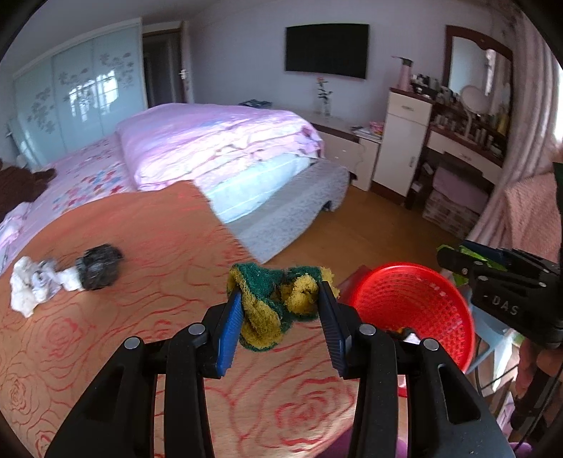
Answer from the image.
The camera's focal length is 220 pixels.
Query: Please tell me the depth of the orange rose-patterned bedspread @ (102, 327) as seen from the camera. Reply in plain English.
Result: From where the picture was taken, the orange rose-patterned bedspread @ (102, 327) is about 15.5 cm away.
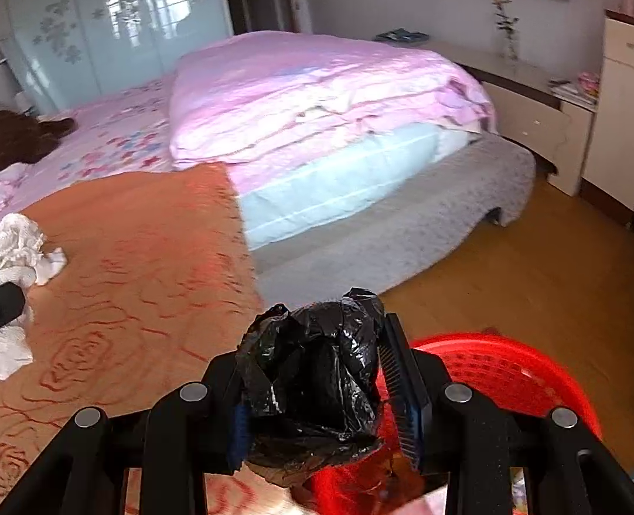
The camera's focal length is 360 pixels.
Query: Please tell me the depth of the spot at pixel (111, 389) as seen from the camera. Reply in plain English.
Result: From where the picture was taken, the spot at pixel (111, 389) is about 21.9 cm away.
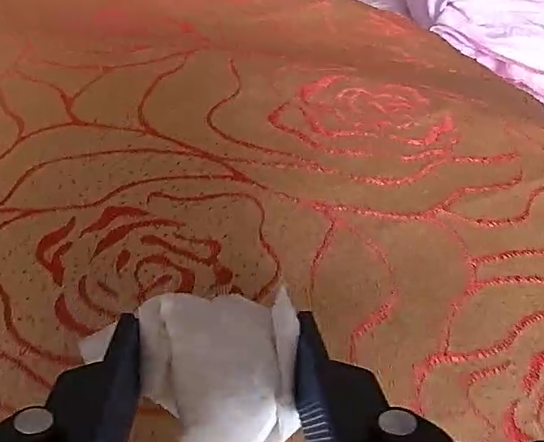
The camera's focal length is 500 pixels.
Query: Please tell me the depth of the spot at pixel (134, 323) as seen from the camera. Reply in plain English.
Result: From where the picture was taken, the spot at pixel (134, 323) is about 11.0 cm away.
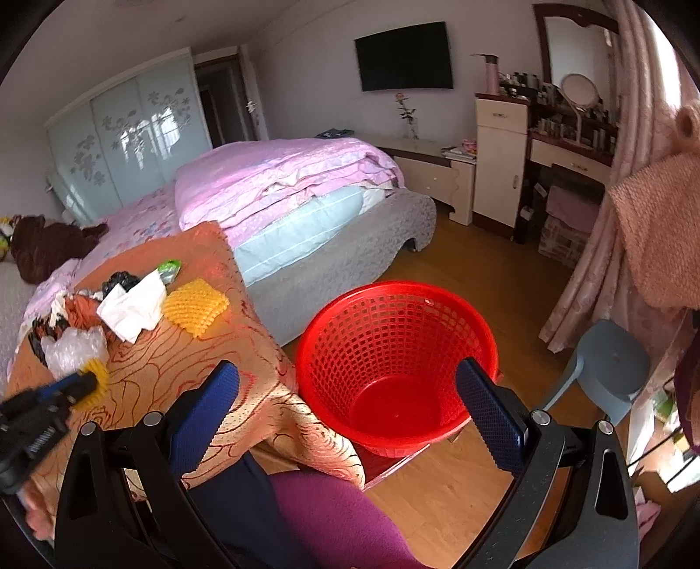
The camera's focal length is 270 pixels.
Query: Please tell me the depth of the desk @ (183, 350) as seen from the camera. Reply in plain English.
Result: From where the picture was taken, the desk @ (183, 350) is about 22.8 cm away.
